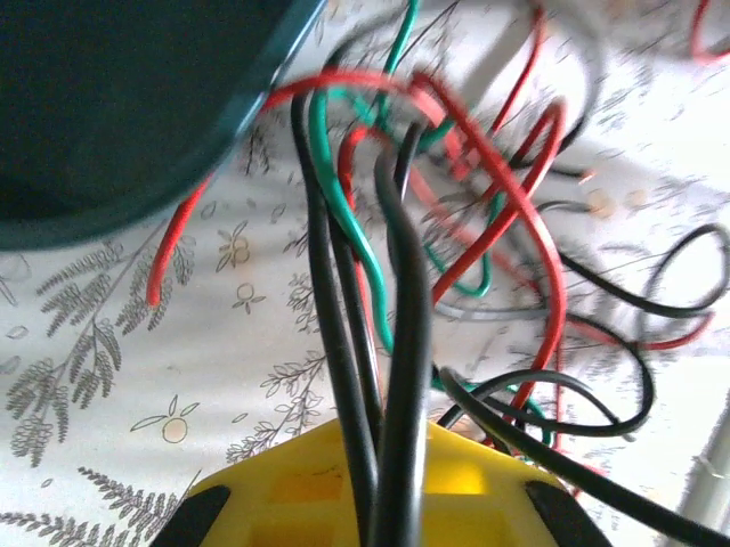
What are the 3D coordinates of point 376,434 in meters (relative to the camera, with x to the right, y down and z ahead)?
(0.001, 0.028, 0.077)

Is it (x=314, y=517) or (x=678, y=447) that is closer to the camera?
(x=314, y=517)

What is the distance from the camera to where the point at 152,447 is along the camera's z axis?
5.80 inches

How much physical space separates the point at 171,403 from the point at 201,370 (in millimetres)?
14

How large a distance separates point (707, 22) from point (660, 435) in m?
0.186

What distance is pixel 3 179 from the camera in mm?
134

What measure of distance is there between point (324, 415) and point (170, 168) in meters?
0.105

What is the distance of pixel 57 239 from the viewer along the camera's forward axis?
83 millimetres

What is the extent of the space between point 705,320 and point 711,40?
0.127 m

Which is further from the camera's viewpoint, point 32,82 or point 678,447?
point 678,447

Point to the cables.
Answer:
(402,296)

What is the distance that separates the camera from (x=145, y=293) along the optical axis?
0.147 meters

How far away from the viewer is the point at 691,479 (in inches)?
7.72

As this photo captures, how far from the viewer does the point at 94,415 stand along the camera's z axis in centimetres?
14.4

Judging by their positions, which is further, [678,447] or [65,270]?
[678,447]

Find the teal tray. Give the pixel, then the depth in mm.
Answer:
(115, 114), 143 mm

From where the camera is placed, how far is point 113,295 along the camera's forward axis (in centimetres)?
14.5

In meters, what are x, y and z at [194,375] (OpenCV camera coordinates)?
(-0.059, 0.034, 0.151)

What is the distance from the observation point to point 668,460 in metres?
0.193
